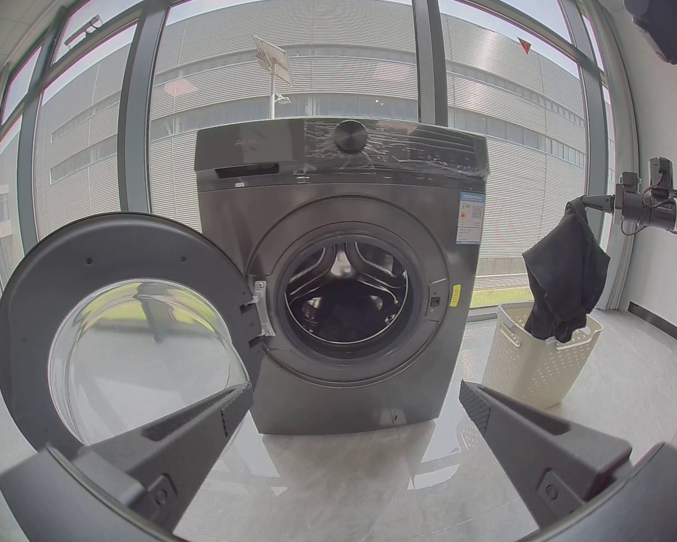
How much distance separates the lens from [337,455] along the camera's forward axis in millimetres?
537

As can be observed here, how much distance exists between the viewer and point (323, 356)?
1.657 ft

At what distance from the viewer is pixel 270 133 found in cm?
34.7

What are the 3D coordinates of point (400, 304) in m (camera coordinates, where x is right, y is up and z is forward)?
(0.160, -0.089, 0.563)

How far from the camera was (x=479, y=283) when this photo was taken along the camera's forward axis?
1208 mm

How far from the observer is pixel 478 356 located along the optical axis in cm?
90.6

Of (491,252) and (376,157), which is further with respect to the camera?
(491,252)

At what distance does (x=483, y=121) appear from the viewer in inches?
34.55

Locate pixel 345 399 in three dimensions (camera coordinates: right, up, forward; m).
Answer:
(0.016, -0.345, 0.544)

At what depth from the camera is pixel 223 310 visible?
0.350m

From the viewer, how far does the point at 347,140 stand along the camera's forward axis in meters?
0.344

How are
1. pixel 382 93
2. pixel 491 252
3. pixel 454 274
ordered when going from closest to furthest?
pixel 454 274, pixel 382 93, pixel 491 252

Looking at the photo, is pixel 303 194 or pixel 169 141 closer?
pixel 303 194

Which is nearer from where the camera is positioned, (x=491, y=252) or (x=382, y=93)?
(x=382, y=93)

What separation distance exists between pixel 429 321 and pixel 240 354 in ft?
1.356

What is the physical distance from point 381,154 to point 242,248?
0.309 metres

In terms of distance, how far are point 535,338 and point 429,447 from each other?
0.449m

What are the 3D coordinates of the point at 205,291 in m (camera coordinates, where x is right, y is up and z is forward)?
(-0.207, -0.031, 0.319)

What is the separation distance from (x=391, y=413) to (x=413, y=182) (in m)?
0.620

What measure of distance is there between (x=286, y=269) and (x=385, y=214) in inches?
8.57

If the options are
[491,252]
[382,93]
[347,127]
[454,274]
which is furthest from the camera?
[491,252]

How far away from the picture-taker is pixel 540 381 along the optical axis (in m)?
0.499

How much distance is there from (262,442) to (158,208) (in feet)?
3.899
